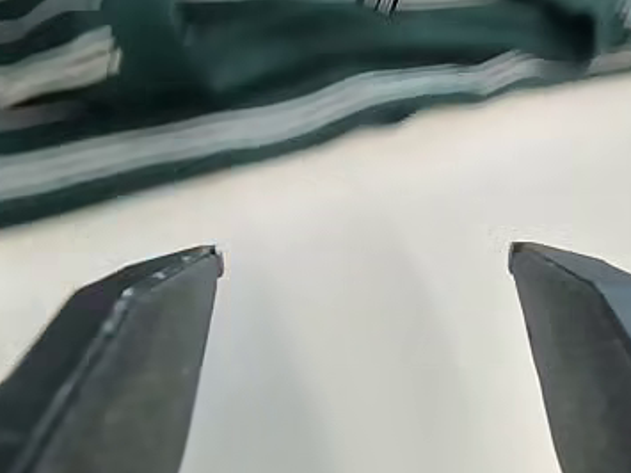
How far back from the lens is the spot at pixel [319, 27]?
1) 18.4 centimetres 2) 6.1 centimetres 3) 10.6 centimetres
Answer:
1
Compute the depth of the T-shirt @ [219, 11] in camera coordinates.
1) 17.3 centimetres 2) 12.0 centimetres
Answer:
1
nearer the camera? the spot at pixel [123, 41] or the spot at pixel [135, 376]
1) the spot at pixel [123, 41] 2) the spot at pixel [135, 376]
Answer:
2
